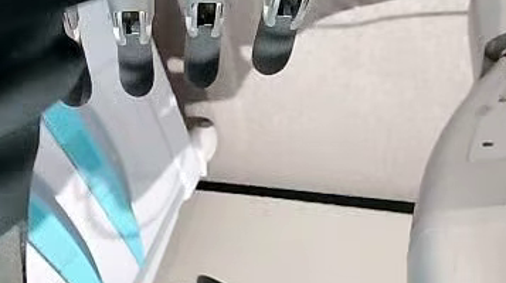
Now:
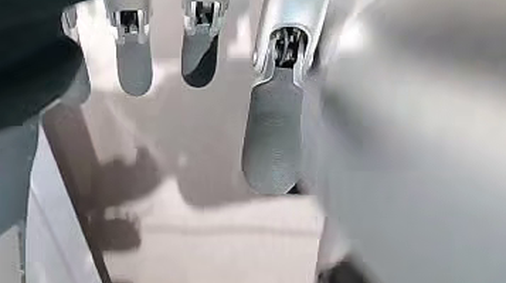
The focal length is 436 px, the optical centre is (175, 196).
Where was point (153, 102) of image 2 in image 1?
out of view
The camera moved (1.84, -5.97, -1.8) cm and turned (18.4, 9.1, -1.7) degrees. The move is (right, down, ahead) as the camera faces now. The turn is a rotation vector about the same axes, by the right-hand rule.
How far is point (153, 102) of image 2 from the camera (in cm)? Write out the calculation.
Same point in image 1: out of view, so can't triangulate
Estimated depth ≈ 79.9 cm
